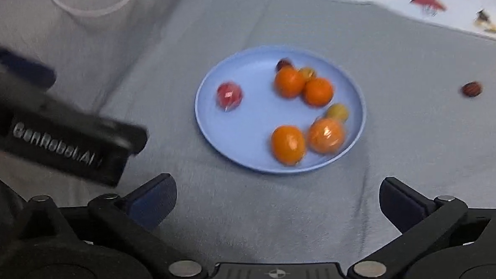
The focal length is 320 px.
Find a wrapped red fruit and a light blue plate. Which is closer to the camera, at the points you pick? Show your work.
Wrapped red fruit: pixel (229, 96), depth: about 36.8 cm
Light blue plate: pixel (256, 83), depth: about 40.7 cm
Comparison: 36.8 < 40.7
Closer to the camera: wrapped red fruit
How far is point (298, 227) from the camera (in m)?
0.28
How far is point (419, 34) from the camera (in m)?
0.52
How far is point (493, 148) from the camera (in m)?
0.34
